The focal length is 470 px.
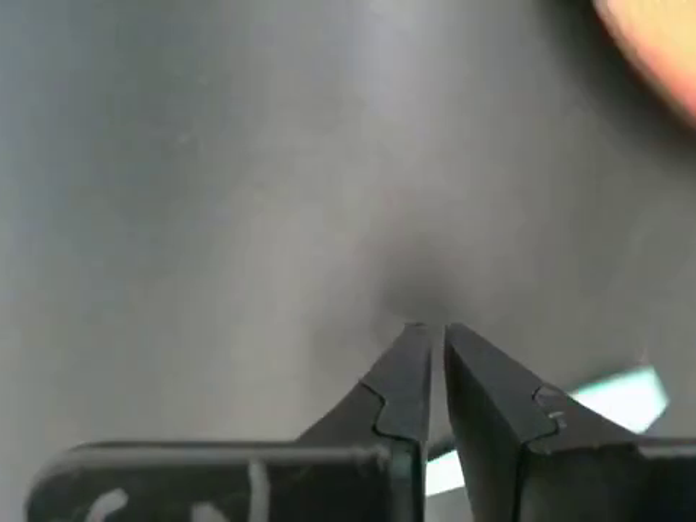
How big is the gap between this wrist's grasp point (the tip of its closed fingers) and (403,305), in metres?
0.101

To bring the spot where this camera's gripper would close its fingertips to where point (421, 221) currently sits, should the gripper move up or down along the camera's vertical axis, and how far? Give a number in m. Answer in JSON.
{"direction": "up", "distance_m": 0.038}

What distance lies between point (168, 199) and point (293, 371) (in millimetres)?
97

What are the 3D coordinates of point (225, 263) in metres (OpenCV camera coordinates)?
(-0.055, 0.001, 0.219)

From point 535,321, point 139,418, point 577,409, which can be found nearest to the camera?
point 577,409

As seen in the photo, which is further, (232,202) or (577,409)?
(232,202)

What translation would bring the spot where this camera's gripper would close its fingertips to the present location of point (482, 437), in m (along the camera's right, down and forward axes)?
(0.001, 0.009, -0.032)

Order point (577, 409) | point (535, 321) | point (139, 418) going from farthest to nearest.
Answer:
1. point (139, 418)
2. point (535, 321)
3. point (577, 409)

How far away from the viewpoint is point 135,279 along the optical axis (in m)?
0.224

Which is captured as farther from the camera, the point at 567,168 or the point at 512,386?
the point at 567,168

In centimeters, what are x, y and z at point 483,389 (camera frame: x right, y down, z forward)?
(2.1, 2.0, 7.2)

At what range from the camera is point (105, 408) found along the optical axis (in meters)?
0.223

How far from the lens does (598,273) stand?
0.649ft

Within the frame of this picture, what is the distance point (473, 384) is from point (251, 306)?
0.504ft

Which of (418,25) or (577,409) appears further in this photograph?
(418,25)

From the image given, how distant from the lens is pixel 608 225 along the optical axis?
198 mm

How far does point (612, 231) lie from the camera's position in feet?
0.648

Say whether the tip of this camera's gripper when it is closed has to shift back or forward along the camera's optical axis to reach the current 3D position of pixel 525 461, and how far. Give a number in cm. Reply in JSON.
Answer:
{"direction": "back", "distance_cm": 5.1}

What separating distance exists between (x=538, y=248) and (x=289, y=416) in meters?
0.134

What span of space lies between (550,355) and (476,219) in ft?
0.226

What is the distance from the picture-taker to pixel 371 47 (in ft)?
0.704

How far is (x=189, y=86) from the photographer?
0.737ft

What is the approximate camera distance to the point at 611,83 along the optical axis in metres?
0.200

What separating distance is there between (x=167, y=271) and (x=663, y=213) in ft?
0.739

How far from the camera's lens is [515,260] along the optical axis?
20.3 centimetres

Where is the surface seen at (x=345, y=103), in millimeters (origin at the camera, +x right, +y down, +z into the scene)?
(-1, -72, 215)

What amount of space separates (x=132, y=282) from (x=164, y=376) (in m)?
0.045
